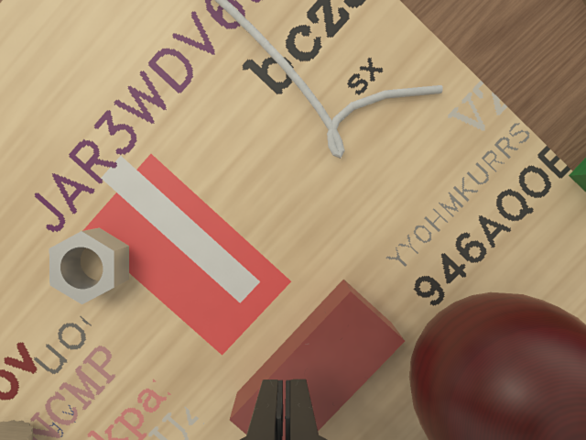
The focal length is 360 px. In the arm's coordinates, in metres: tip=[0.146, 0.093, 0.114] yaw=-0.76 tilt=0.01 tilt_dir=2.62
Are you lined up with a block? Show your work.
Block: at (326, 356)
Spot straight below the gripper: (286, 364)
Error right in the picture ≈ 0.016 m
Error up in the picture ≈ 0.004 m
Picture right, in the arm's axes = (cos(yaw), sin(yaw)) = (cos(-0.76), sin(-0.76)) = (0.725, -0.689)
Picture up, in the arm's axes = (-sin(yaw), cos(yaw)) = (0.689, 0.725)
Move = error right × picture right + error up × picture up = 0.016 × (0.725, -0.689) + 0.004 × (0.689, 0.725) = (0.014, -0.008) m
New position = tip + move = (0.146, 0.093) + (0.014, -0.008) = (0.160, 0.085) m
Distance to move = √(0.014² + (-0.008)²) = 0.016 m
Lined up (within 0.02 m)? 0.016 < 0.02, so yes
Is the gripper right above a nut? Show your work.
Nut: at (71, 269)
Spot straight below the gripper: (286, 364)
Error right in the picture ≈ -0.090 m
Error up in the picture ≈ 0.036 m
Picture right, in the arm's axes = (cos(yaw), sin(yaw)) = (cos(-0.76), sin(-0.76)) = (0.725, -0.689)
Picture up, in the arm's axes = (-sin(yaw), cos(yaw)) = (0.689, 0.725)
Move = error right × picture right + error up × picture up = -0.090 × (0.725, -0.689) + 0.036 × (0.689, 0.725) = (-0.040, 0.088) m
New position = tip + move = (0.146, 0.093) + (-0.040, 0.088) = (0.106, 0.181) m
Distance to move = √((-0.040)² + 0.088²) = 0.097 m
Lined up (within 0.02 m)? 0.097 ≥ 0.02, so no
